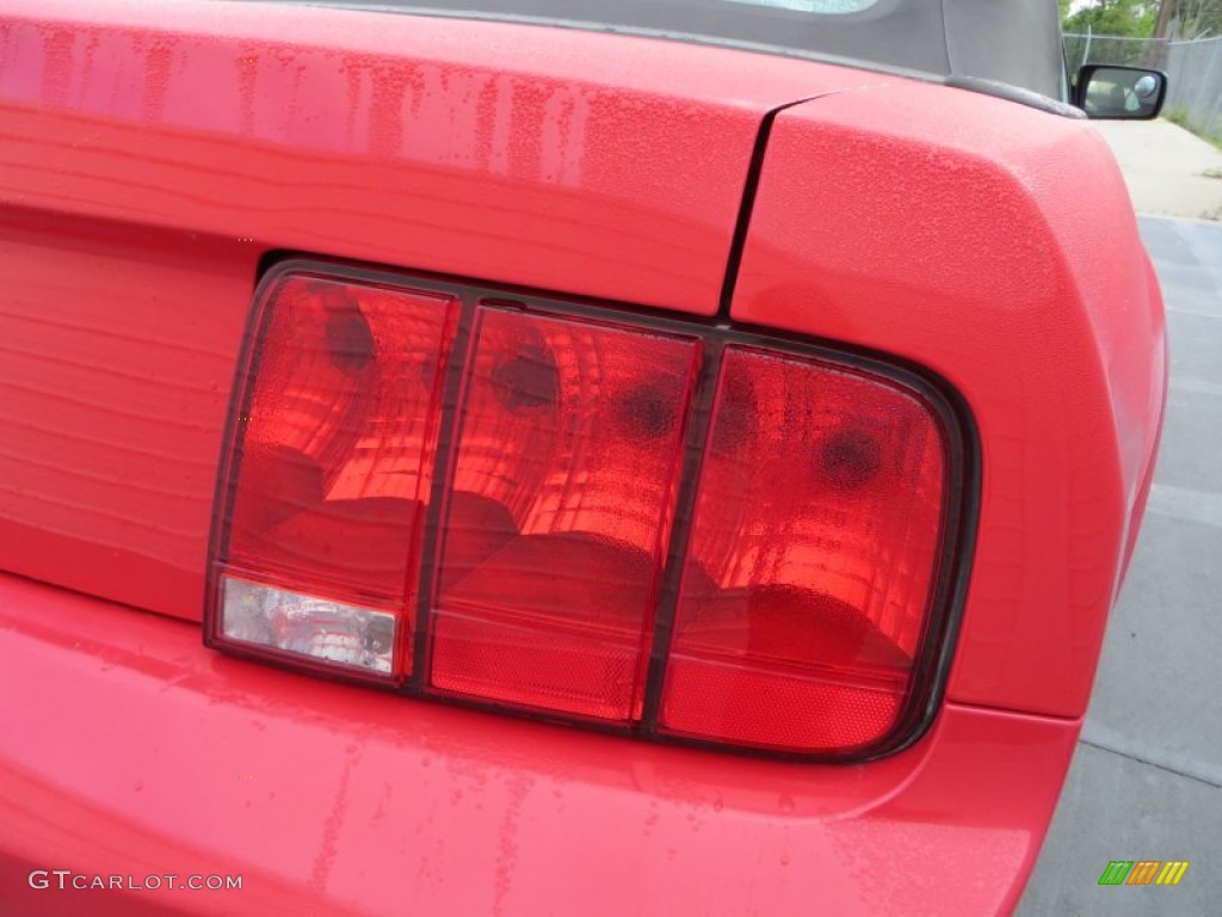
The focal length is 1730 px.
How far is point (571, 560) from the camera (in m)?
1.40
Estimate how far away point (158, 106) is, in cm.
139.7
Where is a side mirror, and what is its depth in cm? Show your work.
Position in the image: (1119, 92)
Edge pixels: (1074, 90), (1166, 94)
Size in the image = √((1166 - 1074)² + (94 - 90)²) = 92 px
Actual size ≈ 20.0 cm
Distance from the camera = focal length × actual size / size in the image = 1730 × 20.0 / 92 = 376.1 cm
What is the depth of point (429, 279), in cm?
136.0
